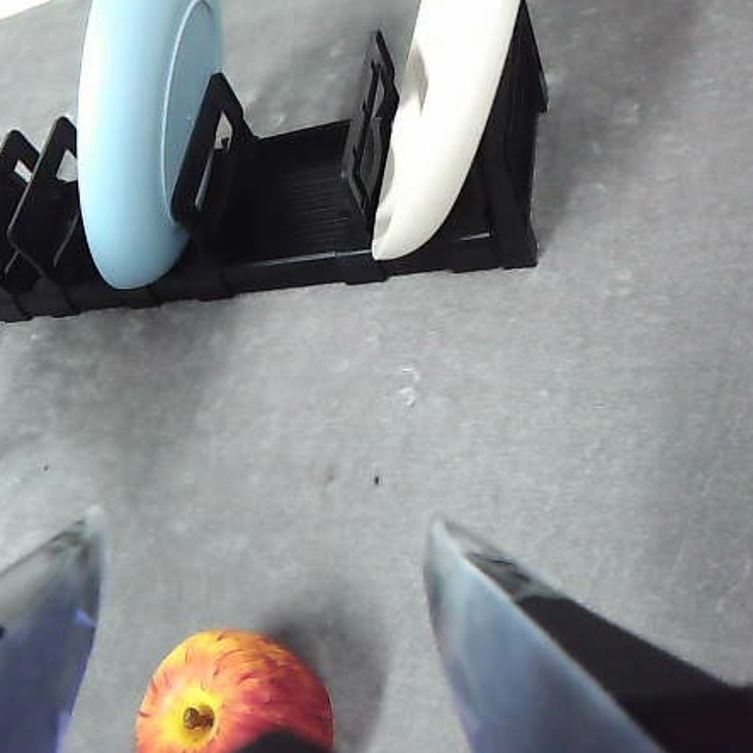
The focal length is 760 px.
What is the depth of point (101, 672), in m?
0.384
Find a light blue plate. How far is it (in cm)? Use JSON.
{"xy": [153, 45], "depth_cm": 34.2}
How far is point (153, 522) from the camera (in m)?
0.413
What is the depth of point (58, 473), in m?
0.463
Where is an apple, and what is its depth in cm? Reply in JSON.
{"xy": [228, 687], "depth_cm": 28.0}
